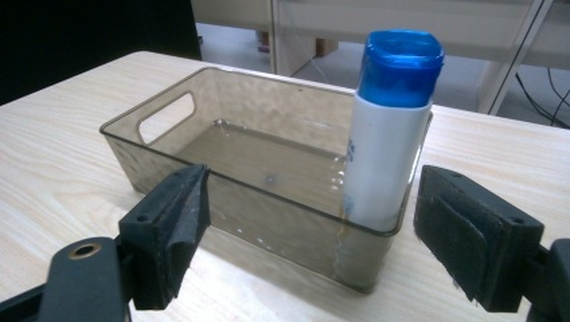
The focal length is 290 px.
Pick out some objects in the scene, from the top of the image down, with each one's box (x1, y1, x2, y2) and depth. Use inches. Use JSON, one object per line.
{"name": "white bottle", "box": [343, 30, 444, 232], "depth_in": 4.6}
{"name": "transparent gray plastic bin", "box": [101, 68, 407, 292], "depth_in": 13.8}

